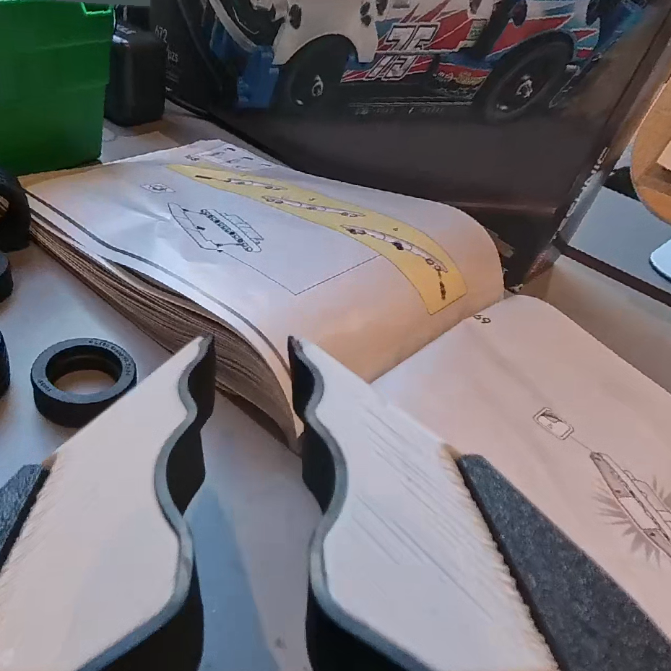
> depth from camera for the open instruction booklet @ [279, 237]
about 12.2 inches
> For this image, is the spot at [536, 103] less than 30 inches away from the camera?
yes
> Is it more than 1.7 inches from the camera to the spot at [315, 443]?
yes
